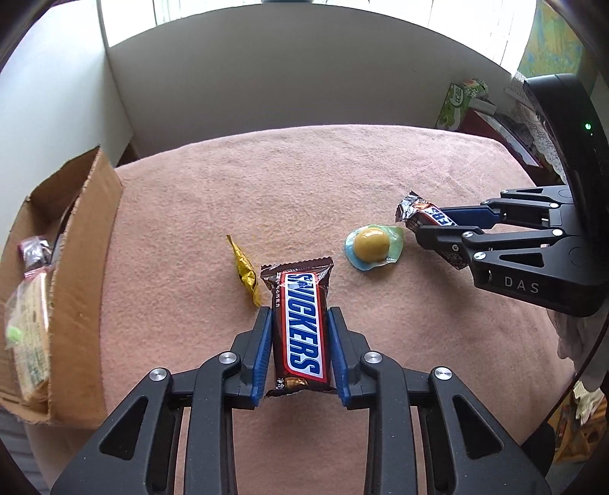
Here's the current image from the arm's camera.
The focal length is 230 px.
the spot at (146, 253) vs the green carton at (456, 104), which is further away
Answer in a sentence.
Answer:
My answer is the green carton at (456, 104).
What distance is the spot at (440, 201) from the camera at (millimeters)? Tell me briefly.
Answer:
207 mm from the camera.
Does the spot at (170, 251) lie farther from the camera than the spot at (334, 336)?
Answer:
Yep
